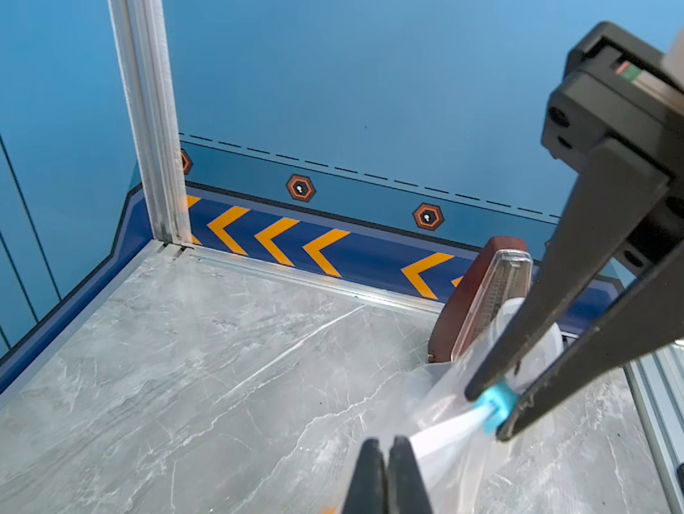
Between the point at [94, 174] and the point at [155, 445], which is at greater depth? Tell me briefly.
The point at [94, 174] is farther.
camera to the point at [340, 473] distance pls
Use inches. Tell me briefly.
Depth: 18.5 in.
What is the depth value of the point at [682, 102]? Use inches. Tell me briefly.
That's 4.1 in.
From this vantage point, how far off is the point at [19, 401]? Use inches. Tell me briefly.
About 20.1 in.
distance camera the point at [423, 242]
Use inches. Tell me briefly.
Roughly 26.1 in.
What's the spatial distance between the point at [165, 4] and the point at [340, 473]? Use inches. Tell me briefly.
roughly 22.1 in
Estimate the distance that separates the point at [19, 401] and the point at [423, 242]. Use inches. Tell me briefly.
It comes to 20.2 in.
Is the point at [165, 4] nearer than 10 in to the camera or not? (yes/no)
no
